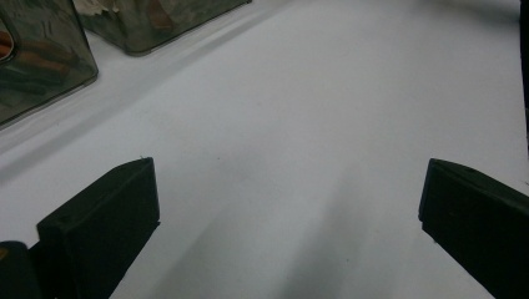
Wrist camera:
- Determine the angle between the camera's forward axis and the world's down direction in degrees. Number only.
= 39
